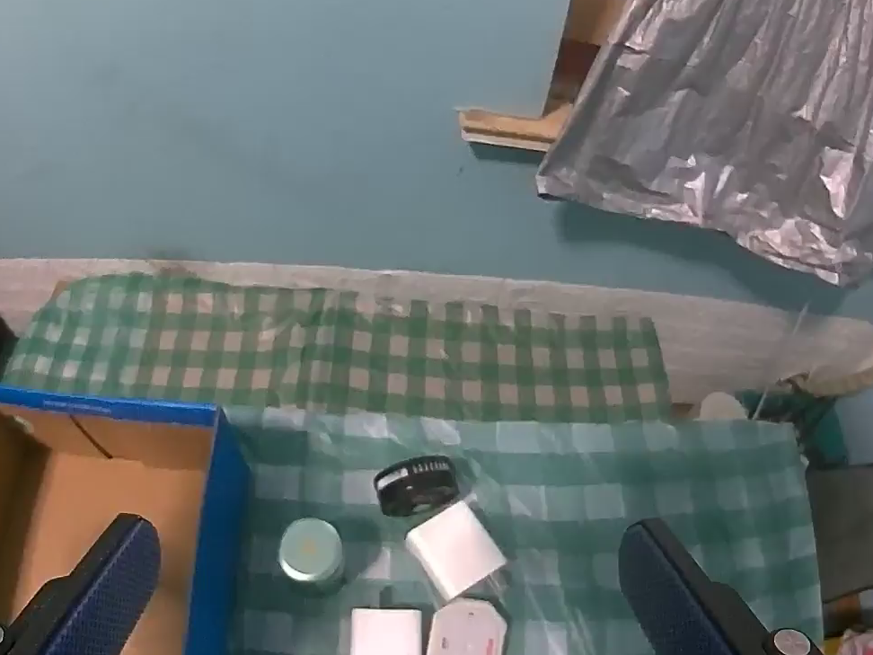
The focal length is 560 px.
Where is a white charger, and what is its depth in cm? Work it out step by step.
Position in the image: (458, 553)
Edge pixels: (424, 569), (485, 529)
Apparent size = sqrt((485 - 424)**2 + (569 - 529)**2) = 73 px
Real size ~ 5.3 cm
Depth = focal length * real size / apparent size = 560 * 5.3 / 73 = 40.7 cm
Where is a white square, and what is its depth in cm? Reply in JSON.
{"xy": [383, 634], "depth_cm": 35.0}
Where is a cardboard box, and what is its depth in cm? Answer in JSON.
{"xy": [30, 473], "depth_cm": 41.9}
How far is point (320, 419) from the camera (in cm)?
46.6
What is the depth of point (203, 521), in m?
0.311
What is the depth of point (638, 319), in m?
0.951
